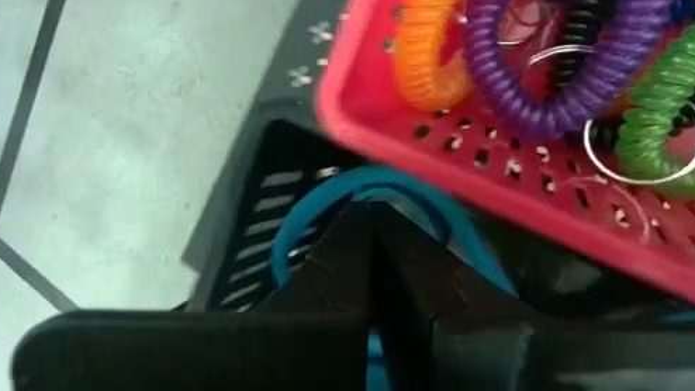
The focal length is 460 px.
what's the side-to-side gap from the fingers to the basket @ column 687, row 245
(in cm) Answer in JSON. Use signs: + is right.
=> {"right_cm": 6.5}
